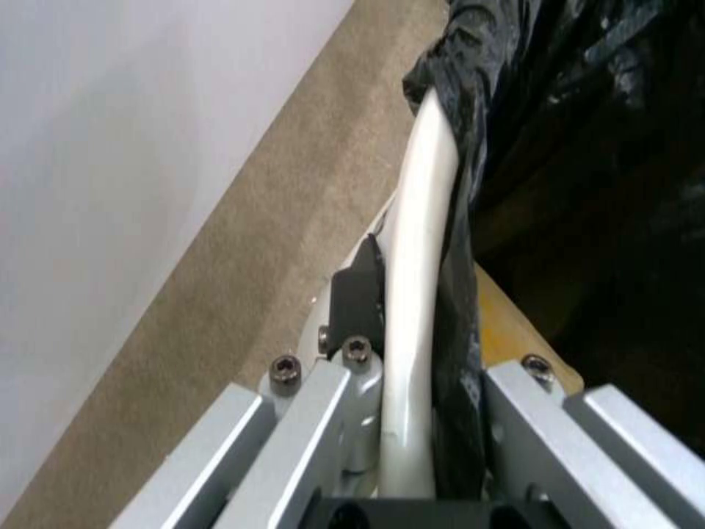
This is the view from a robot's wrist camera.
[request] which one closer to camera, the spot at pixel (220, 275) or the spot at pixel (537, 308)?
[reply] the spot at pixel (537, 308)
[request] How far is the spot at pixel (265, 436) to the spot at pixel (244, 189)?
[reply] about 22.9 inches
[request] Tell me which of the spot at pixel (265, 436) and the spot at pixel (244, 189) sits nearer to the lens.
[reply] the spot at pixel (265, 436)
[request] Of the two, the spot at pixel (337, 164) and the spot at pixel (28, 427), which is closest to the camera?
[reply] the spot at pixel (28, 427)
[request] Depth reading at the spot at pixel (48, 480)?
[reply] about 15.5 inches
